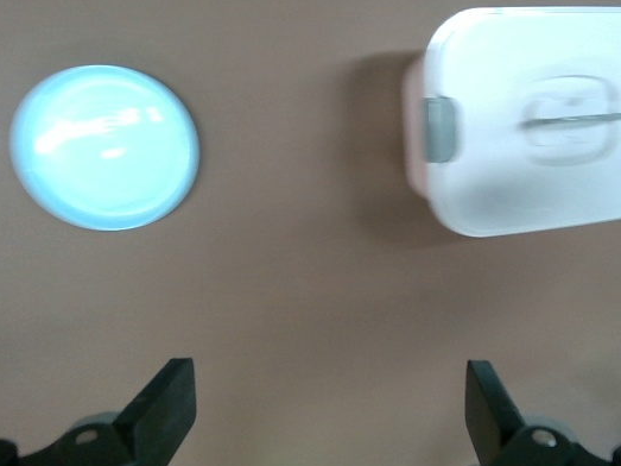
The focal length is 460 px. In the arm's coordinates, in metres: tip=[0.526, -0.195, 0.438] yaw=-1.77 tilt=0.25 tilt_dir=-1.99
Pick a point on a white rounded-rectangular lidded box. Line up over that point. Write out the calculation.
White rounded-rectangular lidded box: at (557, 118)
Going straight down, the gripper lands at: (266, 214)
Gap right in the image ≈ 0.308 m
Gap up in the image ≈ 0.111 m
Image right, in the arm's axes = (cos(yaw), sin(yaw)) = (cos(-1.77), sin(-1.77)) = (-0.198, -0.980)
Image up, in the arm's axes = (-sin(yaw), cos(yaw)) = (0.980, -0.198)
Move = gap right × image right + gap up × image up = 0.308 × (-0.198, -0.980) + 0.111 × (0.980, -0.198) = (0.048, -0.324) m
Target = tip + move = (0.526, -0.195) + (0.048, -0.324) = (0.574, -0.519) m
Distance to move = √(0.048² + (-0.324)²) = 0.328 m
Already lined up (within 0.02 m)? 0.328 ≥ 0.02, so no
